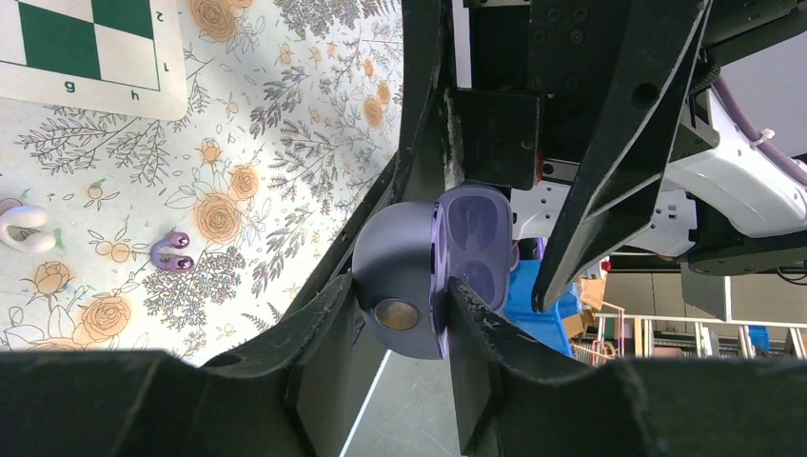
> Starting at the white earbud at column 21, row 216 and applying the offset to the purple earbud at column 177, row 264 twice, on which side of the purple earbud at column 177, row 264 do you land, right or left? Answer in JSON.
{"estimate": "right"}
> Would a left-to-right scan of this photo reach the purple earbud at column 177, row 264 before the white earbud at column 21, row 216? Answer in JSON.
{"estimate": "no"}
